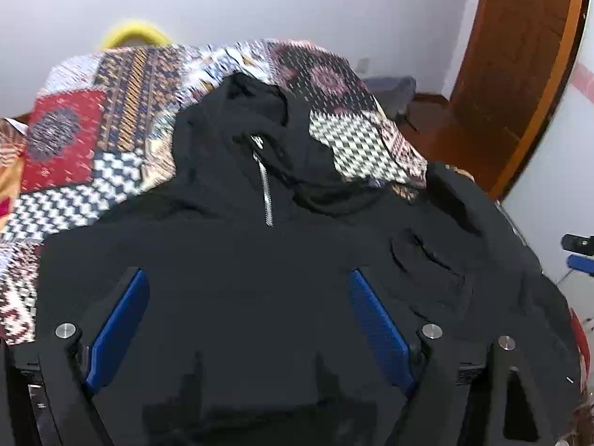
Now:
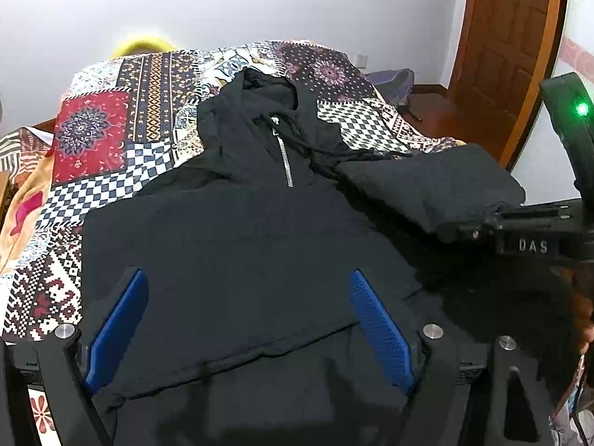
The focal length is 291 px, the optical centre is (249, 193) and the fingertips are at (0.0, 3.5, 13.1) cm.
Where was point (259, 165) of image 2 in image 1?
[235, 194]
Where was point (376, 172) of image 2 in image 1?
[371, 208]
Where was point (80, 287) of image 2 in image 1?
[35, 320]
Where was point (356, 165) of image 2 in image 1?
[347, 199]
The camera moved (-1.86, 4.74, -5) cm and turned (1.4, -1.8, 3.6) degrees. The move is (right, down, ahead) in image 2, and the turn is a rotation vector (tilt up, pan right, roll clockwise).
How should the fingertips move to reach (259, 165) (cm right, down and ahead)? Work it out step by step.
Same point in image 1: (235, 194)
Lens distortion: small
With the camera's turn undone = (235, 194) rotated by (-1.4, 1.8, -3.6) degrees = (244, 202)
Disparity in y = 202 - 165 = 37 px
Pixels from centre = 202 - 193 = 9 px
Depth = (focal length * move down - pixels from centre * move ahead) / disparity = (291 * 4.74 - 9 * (-5)) / 37 = (1379.34 - (-45)) / 37 = 1424.34 / 37 = 38.5 cm
Right of the camera = (x - centre x) * depth / focal length = (259 - 249) * 38.5 / 291 = 1.3 cm
Down from the camera = (y - centre y) * depth / focal length = (165 - 193) * 38.5 / 291 = -3.7 cm
Offset = (right, down, depth) - fingertips = (1.3, -3.7, 38.5) - (0.0, 3.5, 13.1) = (1.3, -7.2, 25.4) cm
If I closed now, would that point be between the fingertips? no
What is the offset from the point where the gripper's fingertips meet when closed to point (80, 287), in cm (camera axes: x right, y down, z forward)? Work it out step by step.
Same point in image 1: (35, 320)
Lens distortion: too large to triangulate
Depth ≈ 28.2 cm
Right of the camera ≈ -19.5 cm
Down from the camera ≈ 10.8 cm
Offset = (right, down, depth) - fingertips = (-19.5, 10.8, 28.2) - (0.0, 3.5, 13.1) = (-19.5, 7.3, 15.1) cm
If I closed now, would that point be between the fingertips? no
